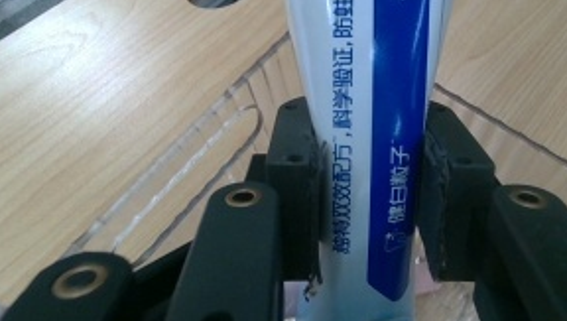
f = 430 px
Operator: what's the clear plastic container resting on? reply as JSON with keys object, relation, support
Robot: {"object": "clear plastic container", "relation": "on", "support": "light wood-grain surface"}
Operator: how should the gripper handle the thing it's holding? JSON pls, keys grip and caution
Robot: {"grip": "gentle, even pressure from both sides", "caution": "it looks squeezable, so too much force could deform it or push out the contents"}
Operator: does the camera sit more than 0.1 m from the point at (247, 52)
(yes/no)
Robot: yes
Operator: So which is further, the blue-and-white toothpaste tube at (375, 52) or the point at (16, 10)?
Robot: Of the blue-and-white toothpaste tube at (375, 52) and the point at (16, 10), the one farther from the camera is the point at (16, 10).
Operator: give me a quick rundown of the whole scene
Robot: A black two-sided gripper is holding a blue and white tube with Chinese text printed on it. Behind it there's a clear plastic container on a light wood-grain surface.
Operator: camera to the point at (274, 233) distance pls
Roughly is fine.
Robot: The point at (274, 233) has a depth from the camera of 0.07 m.
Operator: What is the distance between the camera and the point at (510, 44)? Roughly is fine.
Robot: The camera sees the point at (510, 44) at a depth of 0.25 m.
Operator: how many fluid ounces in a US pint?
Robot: 16 fl oz
